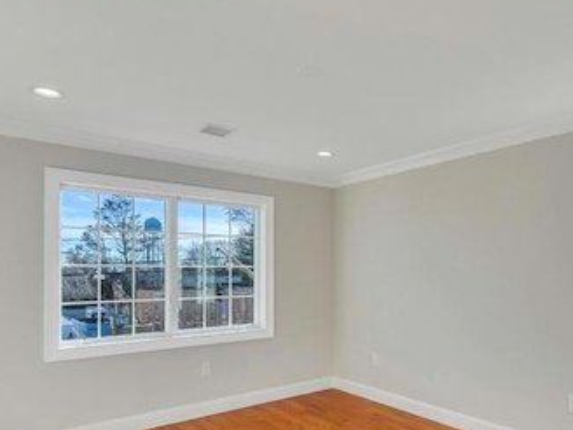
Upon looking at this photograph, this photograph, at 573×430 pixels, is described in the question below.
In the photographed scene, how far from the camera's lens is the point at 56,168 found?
156 inches

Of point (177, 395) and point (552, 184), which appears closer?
point (552, 184)

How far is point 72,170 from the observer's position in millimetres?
4020

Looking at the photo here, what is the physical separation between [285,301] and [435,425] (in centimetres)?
197

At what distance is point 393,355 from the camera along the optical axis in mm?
4469

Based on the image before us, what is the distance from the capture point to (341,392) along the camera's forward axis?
500 cm

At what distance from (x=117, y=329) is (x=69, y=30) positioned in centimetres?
255

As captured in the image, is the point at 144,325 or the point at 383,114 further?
the point at 144,325

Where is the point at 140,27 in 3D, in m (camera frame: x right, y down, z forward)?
(-0.61, -0.80, 2.30)

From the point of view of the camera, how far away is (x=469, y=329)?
374 centimetres

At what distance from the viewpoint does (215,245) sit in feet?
15.7

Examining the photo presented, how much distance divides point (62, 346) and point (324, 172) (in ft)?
9.43

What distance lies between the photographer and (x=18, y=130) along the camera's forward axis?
3810mm

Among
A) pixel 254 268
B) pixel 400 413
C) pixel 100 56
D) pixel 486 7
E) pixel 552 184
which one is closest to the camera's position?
pixel 486 7

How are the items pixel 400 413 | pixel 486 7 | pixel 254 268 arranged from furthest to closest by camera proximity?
pixel 254 268, pixel 400 413, pixel 486 7

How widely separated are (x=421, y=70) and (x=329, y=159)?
2.07 meters

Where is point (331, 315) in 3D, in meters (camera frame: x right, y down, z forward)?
(0.53, 1.16, 5.32)

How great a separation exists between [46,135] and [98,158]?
39cm

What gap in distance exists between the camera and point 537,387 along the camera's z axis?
10.4 ft

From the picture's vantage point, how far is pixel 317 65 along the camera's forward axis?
257cm

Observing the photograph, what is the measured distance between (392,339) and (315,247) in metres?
1.37

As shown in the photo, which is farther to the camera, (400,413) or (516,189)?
(400,413)

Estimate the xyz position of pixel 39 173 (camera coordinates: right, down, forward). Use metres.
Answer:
(-1.79, -0.27, 3.90)
